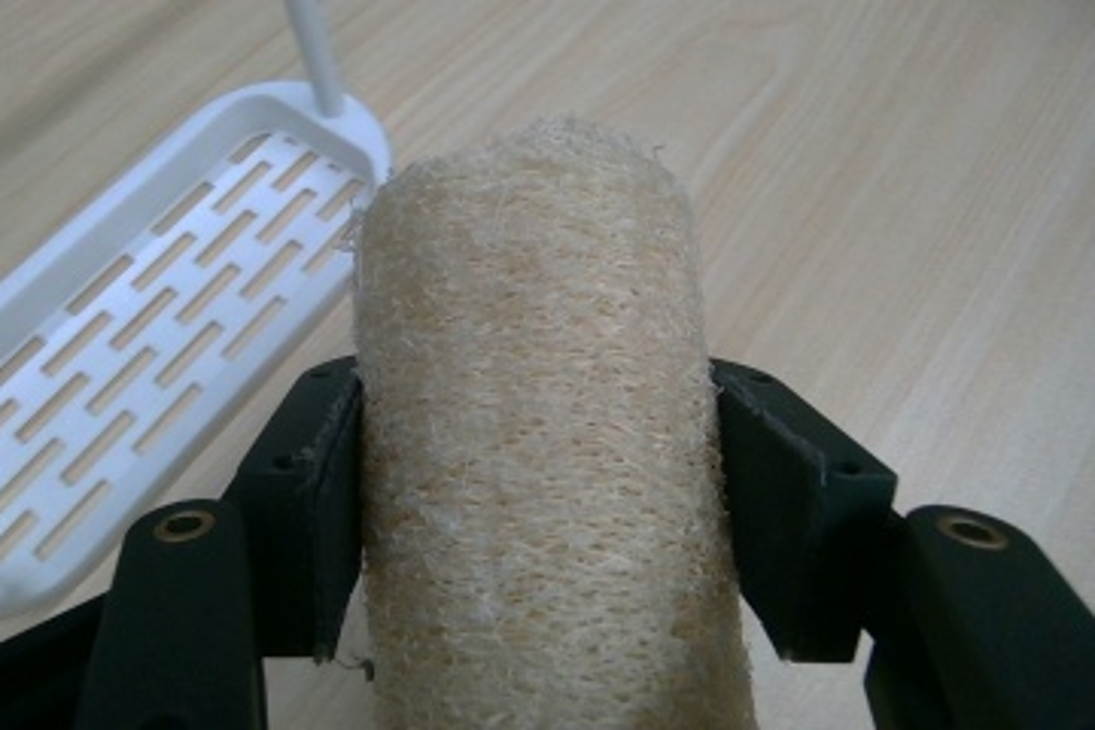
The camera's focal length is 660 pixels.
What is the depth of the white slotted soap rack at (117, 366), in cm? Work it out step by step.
True size ≈ 6.7 cm
Edge pixels: (24, 260), (189, 451)
Size in the image = √((189 - 24)² + (451 - 260)²) = 252 px
Depth = focal length × true size / size in the image = 660 × 6.7 / 252 = 17.5 cm
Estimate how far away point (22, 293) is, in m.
0.170
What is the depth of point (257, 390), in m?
0.173
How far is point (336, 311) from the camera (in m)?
0.182
